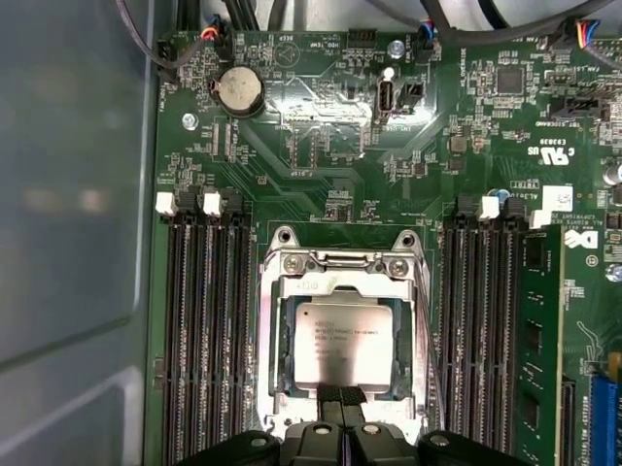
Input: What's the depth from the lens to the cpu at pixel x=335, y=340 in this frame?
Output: 167 millimeters.
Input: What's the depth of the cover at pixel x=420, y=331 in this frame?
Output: 171 millimeters.
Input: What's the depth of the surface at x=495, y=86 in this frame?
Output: 174 millimeters.
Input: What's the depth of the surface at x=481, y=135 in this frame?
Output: 174 millimeters.
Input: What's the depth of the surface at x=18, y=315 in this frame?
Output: 106 millimeters.
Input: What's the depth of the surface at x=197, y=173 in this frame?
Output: 179 millimeters.
